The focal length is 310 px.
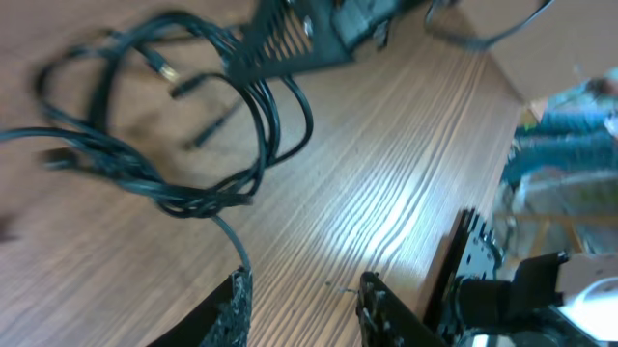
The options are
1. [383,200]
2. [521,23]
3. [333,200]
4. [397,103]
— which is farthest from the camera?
[521,23]

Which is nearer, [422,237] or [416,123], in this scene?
[422,237]

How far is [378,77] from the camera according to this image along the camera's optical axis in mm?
475

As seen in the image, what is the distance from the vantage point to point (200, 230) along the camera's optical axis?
0.967 feet

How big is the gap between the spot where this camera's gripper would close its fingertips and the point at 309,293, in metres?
0.260

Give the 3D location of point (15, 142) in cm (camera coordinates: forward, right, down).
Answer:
(24.1, -22.8, -2.5)

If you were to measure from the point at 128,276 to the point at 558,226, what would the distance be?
2.201m

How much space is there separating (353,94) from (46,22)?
1.108ft

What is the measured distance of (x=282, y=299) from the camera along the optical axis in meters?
0.320

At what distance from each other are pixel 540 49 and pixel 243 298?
795mm

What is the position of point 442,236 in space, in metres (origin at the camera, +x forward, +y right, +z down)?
(0.468, 0.200, 0.093)

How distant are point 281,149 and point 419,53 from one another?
1.131ft

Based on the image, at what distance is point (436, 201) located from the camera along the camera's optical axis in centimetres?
48.0

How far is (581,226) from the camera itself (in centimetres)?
178.8

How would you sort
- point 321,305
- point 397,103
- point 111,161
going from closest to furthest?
point 111,161, point 321,305, point 397,103

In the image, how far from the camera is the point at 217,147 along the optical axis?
32.2cm

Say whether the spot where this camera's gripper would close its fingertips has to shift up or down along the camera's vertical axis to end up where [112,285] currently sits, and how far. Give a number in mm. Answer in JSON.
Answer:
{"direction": "down", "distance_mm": 56}

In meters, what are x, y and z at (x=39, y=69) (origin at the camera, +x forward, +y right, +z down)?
(0.259, -0.226, -0.088)

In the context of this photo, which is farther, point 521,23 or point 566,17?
point 521,23

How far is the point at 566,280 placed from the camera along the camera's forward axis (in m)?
0.296

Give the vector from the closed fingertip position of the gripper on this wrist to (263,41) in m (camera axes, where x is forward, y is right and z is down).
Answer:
(0.094, -0.027, -0.114)

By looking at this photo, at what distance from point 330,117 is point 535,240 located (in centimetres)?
187.9

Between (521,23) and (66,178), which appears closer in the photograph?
(66,178)

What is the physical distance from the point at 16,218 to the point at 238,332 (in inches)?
9.84

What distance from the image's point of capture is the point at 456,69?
1.957 ft

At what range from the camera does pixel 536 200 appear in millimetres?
2003

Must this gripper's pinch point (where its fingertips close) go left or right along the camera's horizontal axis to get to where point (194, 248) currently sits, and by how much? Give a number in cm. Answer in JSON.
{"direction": "left", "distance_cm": 10.6}
